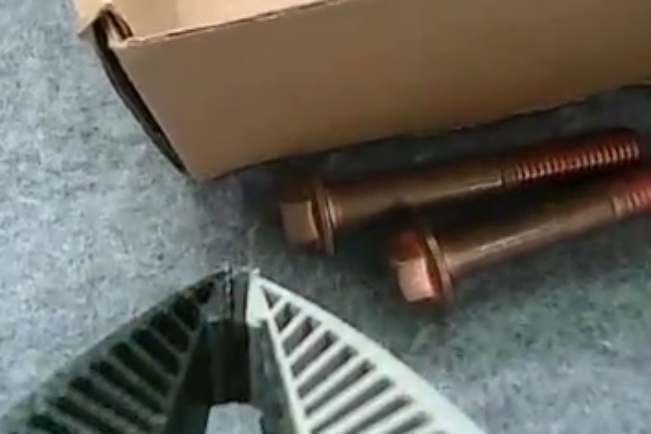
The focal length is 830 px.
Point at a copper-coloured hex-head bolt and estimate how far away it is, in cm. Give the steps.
Position in the image: (318, 207)
Edges: (283, 220), (595, 171)
Size in the image = sqrt((595 - 283)**2 + (220 - 171)**2) = 316 px
Physical size ~ 5.8 cm
Distance from the camera = focal length * physical size / size in the image = 830 * 5.8 / 316 = 15.2 cm
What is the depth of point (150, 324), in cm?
11.2
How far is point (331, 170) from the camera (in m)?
0.162
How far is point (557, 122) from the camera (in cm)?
16.4
